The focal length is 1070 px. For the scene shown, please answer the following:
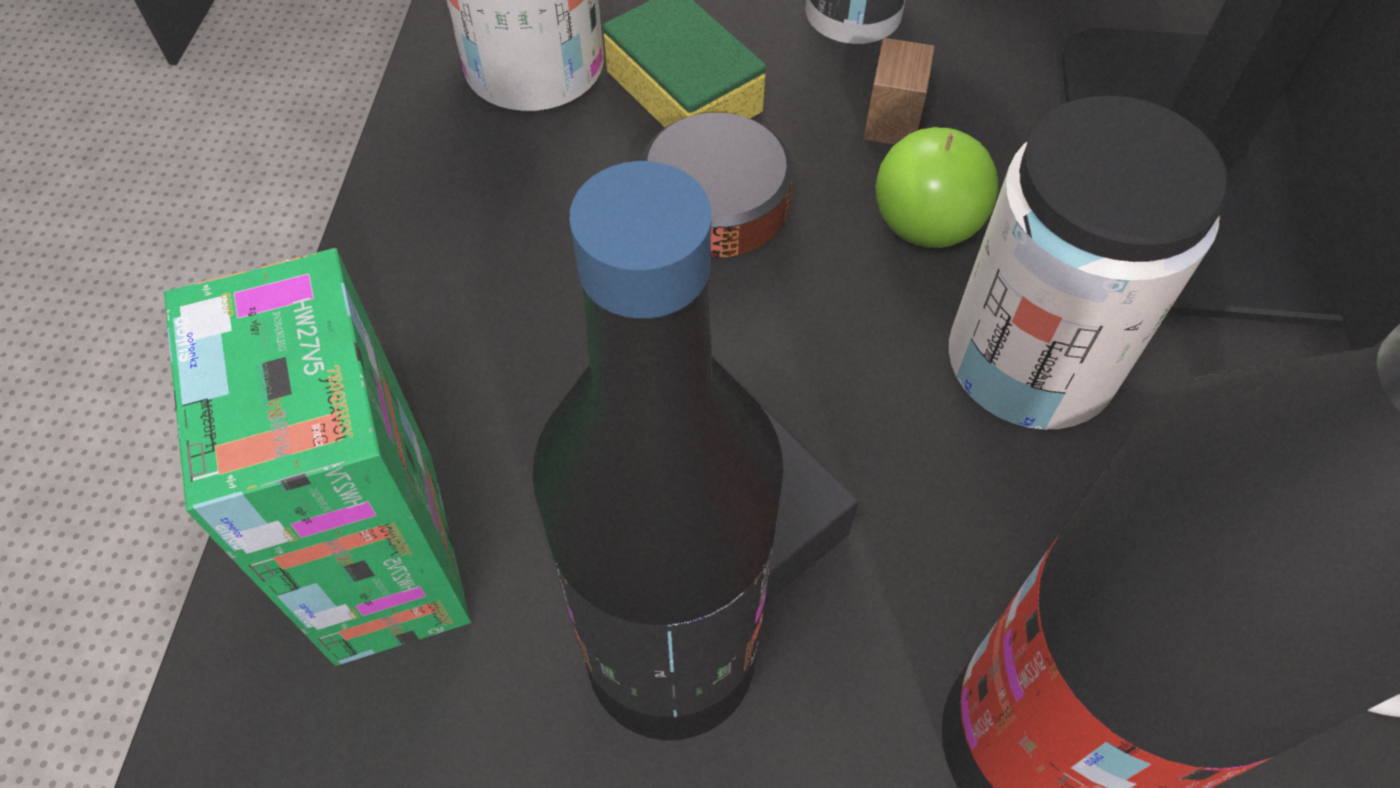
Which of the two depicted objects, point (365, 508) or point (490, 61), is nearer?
point (365, 508)

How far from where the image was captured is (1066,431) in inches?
21.40

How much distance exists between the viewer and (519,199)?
2.044 feet

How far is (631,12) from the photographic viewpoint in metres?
0.652

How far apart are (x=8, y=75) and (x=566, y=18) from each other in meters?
1.734

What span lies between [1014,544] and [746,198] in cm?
22.7

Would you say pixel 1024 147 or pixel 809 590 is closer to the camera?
pixel 1024 147

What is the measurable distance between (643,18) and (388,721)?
1.395 feet

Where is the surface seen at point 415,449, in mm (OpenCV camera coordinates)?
(-124, 24, 468)

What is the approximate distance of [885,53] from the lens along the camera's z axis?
2.044ft

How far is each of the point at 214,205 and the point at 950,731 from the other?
1.611 metres

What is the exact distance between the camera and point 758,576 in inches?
13.59

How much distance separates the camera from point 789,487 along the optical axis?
48.4 cm

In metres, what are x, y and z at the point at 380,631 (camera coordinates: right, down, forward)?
(-0.139, 0.103, 0.465)

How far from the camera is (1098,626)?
0.290 m

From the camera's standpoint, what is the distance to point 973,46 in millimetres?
691

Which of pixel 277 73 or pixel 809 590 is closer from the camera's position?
pixel 809 590
